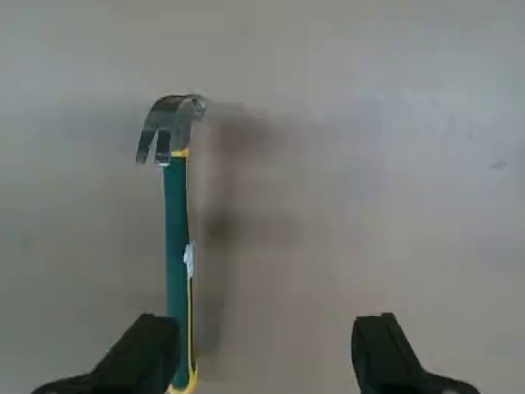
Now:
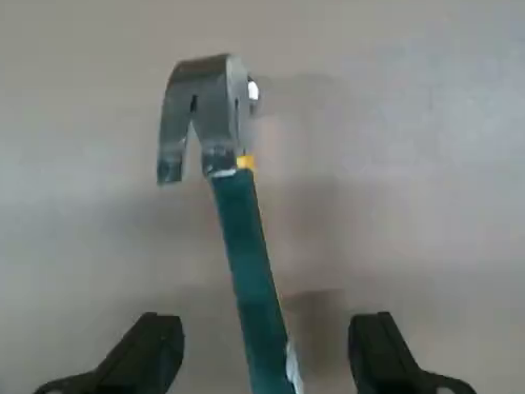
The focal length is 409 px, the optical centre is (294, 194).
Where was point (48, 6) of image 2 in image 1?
[92, 26]
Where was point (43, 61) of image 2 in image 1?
[84, 58]
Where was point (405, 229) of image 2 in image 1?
[268, 199]
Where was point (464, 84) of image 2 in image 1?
[316, 129]
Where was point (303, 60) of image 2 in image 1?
[232, 94]
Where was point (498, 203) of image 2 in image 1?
[320, 197]
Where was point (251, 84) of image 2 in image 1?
[201, 102]
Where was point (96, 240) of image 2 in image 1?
[98, 167]
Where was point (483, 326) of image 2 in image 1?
[299, 259]
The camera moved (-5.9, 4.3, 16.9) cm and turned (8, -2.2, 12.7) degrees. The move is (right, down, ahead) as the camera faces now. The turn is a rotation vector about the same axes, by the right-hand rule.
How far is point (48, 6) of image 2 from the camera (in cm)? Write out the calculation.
Match in image 1: (92, 26)
Lens distortion: small
With the camera's turn undone = (92, 26) rotated by (-8, 2.2, -12.7) degrees = (94, 135)
Parallax in y = 135 - 6 = 129 px
Pixels from centre = 135 - 194 = -59 px
Depth = (focal length * move down - pixels from centre * move ahead) / parallax = (409 * 4.3 - (-59) * 16.9) / 129 = (1758.7 - (-997.1)) / 129 = 2755.8 / 129 = 21.4 cm
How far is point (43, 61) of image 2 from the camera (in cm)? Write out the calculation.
Match in image 1: (84, 58)
Lens distortion: small
With the camera's turn undone = (84, 58) rotated by (-8, 2.2, -12.7) degrees = (91, 165)
Parallax in y = 165 - 61 = 104 px
Pixels from centre = 165 - 194 = -29 px
Depth = (focal length * move down - pixels from centre * move ahead) / parallax = (409 * 4.3 - (-29) * 16.9) / 104 = (1758.7 - (-490.1)) / 104 = 2248.8 / 104 = 21.6 cm
